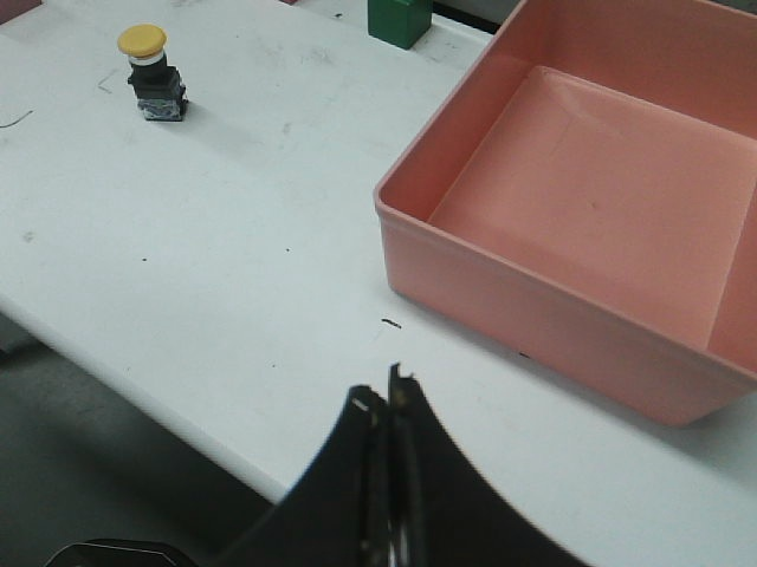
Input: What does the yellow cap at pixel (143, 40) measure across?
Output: 1.5in
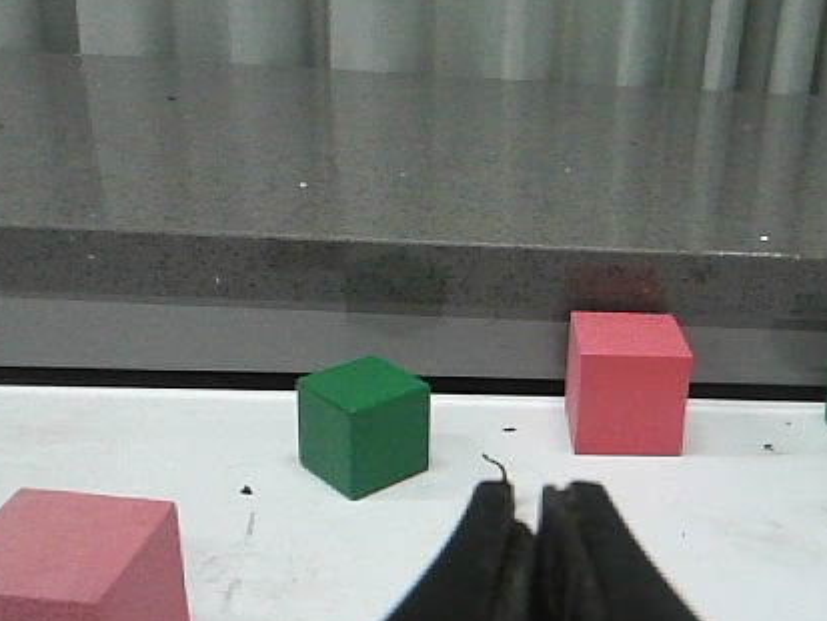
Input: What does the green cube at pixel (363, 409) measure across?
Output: 2.5in
